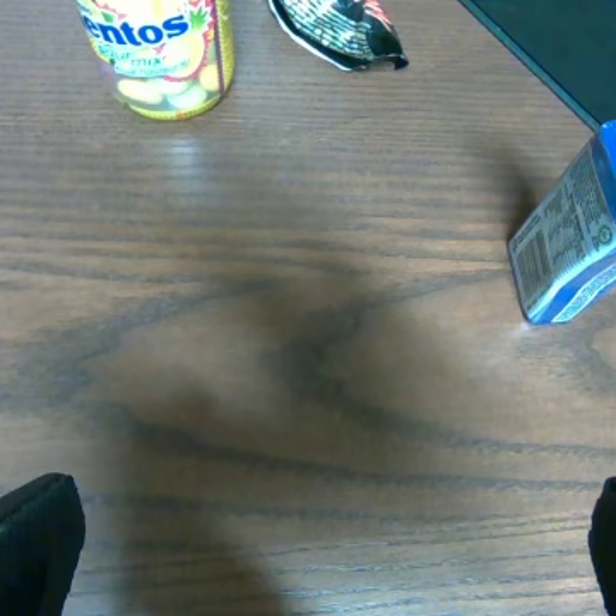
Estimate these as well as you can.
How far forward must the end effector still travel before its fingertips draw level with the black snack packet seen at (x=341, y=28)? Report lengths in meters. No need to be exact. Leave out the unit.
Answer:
0.21
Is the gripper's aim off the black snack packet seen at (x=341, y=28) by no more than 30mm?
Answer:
No.
